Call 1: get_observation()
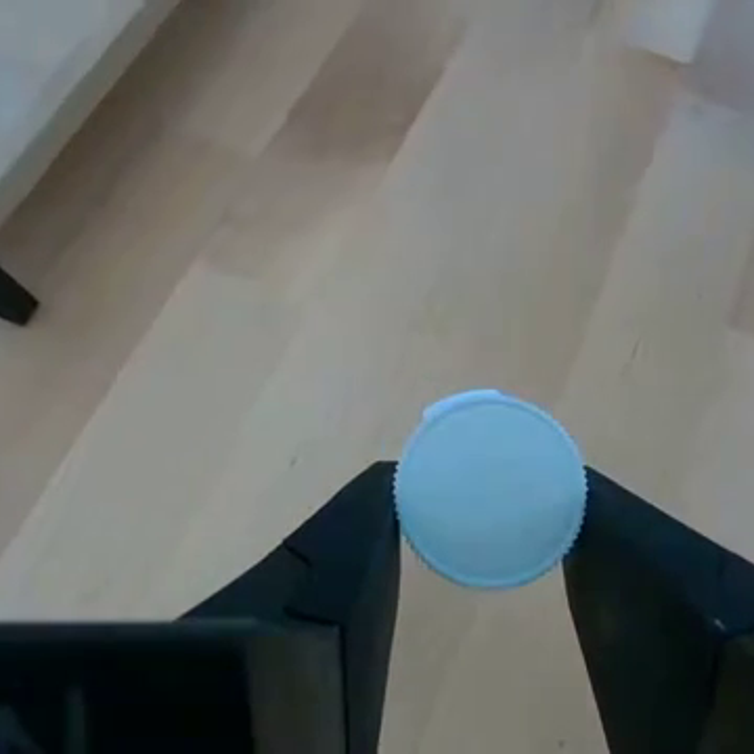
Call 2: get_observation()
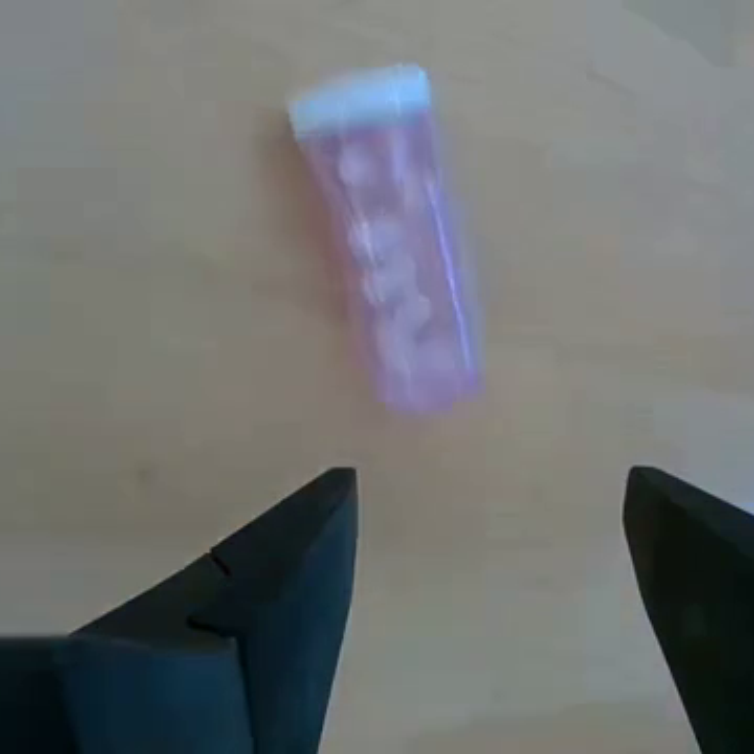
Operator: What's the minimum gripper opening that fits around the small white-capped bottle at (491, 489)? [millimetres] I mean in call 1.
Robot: 26 mm
